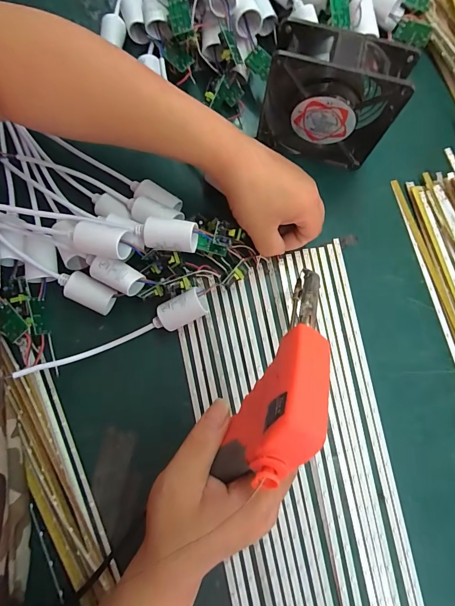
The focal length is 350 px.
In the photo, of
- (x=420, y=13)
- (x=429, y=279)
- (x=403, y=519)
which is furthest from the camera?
(x=420, y=13)

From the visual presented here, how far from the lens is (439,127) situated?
1.344 ft

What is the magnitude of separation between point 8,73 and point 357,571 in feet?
1.685

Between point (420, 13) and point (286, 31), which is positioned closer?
point (286, 31)

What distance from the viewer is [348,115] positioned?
1.073 feet

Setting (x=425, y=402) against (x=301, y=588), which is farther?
(x=425, y=402)

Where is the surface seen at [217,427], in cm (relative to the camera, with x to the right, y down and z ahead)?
(-0.7, 8.1, 23.2)

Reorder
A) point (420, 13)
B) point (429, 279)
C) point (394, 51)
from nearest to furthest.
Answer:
point (394, 51)
point (429, 279)
point (420, 13)

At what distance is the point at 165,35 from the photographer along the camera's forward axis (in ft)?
1.296

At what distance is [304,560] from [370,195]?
1.209 ft

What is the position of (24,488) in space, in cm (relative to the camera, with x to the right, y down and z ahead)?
(-17.5, 16.0, 30.4)

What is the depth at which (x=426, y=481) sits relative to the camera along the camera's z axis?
332mm

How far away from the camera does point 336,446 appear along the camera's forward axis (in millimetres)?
338

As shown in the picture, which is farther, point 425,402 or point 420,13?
point 420,13

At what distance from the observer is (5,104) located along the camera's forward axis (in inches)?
11.91

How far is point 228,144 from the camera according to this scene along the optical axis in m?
0.283

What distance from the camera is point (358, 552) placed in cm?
31.8

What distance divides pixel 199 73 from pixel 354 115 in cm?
20.1

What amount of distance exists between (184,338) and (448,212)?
0.311 metres

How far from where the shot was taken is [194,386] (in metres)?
0.344

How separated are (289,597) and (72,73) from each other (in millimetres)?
476

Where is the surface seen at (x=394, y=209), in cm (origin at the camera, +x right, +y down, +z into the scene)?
(18.4, -10.4, 39.2)

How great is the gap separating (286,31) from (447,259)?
269 mm
